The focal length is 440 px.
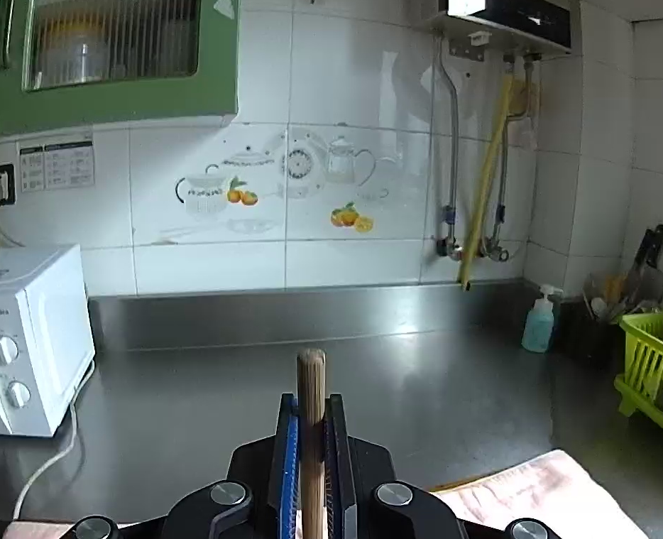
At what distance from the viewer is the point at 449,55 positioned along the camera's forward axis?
0.925 meters

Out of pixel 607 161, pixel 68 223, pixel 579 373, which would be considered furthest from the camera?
pixel 607 161

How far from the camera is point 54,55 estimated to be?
1.759 ft

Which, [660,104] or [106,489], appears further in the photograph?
[660,104]

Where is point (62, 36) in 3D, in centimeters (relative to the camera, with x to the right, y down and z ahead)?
(-42.5, -38.5, 53.5)

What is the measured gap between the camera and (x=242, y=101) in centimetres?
84.6

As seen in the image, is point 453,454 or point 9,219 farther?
point 9,219

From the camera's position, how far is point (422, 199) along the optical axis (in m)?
1.011

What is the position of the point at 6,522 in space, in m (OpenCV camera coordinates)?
(-0.426, 0.325, 0.382)

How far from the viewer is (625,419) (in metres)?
0.685

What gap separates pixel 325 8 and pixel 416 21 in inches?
7.84

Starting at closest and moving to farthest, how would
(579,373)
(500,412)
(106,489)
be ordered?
(106,489) < (500,412) < (579,373)

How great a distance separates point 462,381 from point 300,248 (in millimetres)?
449

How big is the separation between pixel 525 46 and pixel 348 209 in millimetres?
564

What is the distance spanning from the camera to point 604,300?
956mm

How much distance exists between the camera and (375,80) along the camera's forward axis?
2.961ft

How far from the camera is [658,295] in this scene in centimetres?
90.3

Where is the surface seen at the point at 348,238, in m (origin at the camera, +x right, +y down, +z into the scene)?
(0.038, -0.071, 0.991)

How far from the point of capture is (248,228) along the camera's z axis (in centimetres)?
92.4

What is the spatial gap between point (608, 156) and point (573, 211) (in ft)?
0.623

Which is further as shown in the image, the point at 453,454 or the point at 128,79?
the point at 453,454

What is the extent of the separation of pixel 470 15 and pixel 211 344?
88.9 centimetres

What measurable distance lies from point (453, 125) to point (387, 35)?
0.856ft
